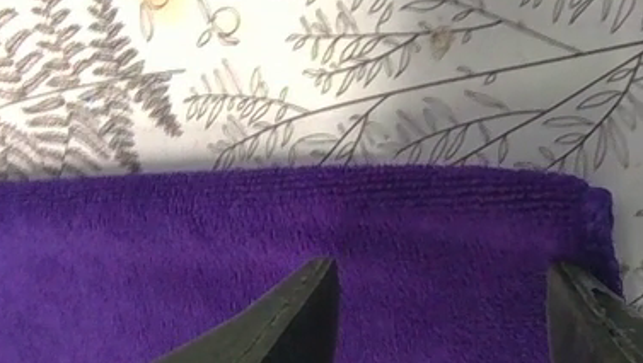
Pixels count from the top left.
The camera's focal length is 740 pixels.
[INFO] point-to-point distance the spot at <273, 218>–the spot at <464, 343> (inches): 2.1
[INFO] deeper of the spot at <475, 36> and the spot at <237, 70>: spot at <237, 70>
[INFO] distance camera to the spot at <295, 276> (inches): 5.2
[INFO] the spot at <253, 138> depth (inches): 7.0
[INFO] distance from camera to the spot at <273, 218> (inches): 7.0
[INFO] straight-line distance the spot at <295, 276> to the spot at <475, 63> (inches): 2.2
